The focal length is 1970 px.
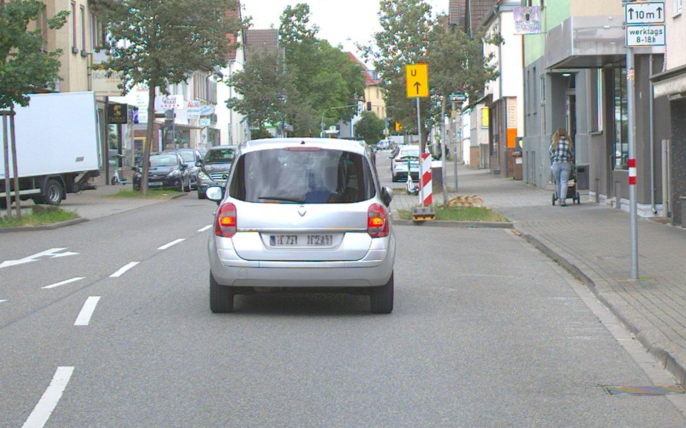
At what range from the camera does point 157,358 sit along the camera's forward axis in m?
14.0

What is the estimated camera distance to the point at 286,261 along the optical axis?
16.7 metres

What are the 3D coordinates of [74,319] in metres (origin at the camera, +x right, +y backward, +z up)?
(-2.31, -17.05, -0.90)

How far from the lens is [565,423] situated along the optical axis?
10.9 metres

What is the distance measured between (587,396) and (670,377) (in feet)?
3.93

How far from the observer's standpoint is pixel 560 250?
92.5 ft

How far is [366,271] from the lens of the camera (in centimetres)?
1673

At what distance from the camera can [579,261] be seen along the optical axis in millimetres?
25201

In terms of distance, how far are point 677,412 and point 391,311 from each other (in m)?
6.04

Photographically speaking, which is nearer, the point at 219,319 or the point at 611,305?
the point at 219,319

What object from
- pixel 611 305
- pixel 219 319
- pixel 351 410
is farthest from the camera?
pixel 611 305

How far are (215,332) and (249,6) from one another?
46.7 m

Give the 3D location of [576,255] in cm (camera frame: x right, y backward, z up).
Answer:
(306, -2574, -55)

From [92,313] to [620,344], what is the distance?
498 centimetres

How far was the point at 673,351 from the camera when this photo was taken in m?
14.1

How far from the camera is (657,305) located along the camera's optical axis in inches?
705

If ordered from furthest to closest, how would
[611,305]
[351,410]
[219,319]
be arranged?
1. [611,305]
2. [219,319]
3. [351,410]

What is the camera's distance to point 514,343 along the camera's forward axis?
15134mm

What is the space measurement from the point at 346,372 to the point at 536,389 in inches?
57.3

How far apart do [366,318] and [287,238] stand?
1.18 metres

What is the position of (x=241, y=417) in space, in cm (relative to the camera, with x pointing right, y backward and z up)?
(-57, -1099, -113)
